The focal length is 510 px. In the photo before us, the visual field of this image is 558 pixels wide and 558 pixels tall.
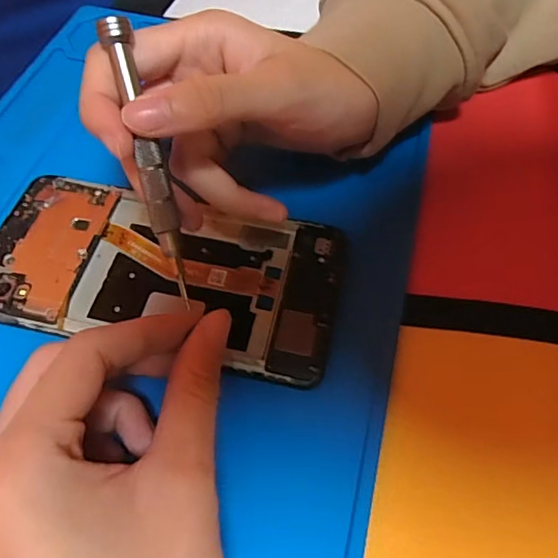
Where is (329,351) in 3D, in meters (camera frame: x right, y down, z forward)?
(0.020, 0.026, 0.206)

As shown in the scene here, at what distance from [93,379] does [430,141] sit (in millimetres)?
194

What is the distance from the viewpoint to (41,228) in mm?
229

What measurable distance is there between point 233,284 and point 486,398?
0.357ft

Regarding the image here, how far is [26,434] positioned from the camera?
141mm

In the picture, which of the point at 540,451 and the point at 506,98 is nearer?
the point at 540,451

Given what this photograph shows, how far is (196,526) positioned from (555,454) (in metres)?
0.13

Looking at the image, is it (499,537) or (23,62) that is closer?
(499,537)

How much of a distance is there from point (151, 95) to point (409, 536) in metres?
0.17

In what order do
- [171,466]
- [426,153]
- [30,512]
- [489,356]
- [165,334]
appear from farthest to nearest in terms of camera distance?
[426,153]
[489,356]
[165,334]
[171,466]
[30,512]

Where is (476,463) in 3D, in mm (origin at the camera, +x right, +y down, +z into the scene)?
(71, 63, 193)

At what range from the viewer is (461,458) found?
0.636 feet

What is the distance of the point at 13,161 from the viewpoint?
25.4cm

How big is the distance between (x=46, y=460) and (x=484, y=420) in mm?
147

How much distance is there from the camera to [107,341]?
0.547ft

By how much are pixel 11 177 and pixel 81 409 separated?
15.1 centimetres

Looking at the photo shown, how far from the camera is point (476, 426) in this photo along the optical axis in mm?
198

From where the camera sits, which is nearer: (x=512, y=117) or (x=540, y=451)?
(x=540, y=451)

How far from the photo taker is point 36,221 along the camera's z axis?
230 millimetres

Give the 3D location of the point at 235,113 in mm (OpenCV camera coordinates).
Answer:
(-15, -57, 169)

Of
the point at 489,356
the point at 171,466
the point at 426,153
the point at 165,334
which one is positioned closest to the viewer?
the point at 171,466

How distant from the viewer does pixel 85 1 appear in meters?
0.31

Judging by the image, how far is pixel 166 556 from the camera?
0.466 ft
